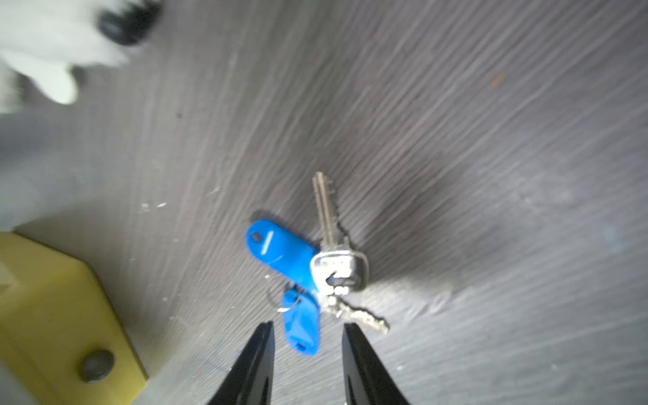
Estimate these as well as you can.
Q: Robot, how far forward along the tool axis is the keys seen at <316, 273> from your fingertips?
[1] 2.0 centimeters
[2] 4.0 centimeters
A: [1] 2.0 centimeters
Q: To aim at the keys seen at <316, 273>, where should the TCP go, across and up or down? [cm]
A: right: 0.1 centimeters, then up: 1.2 centimeters
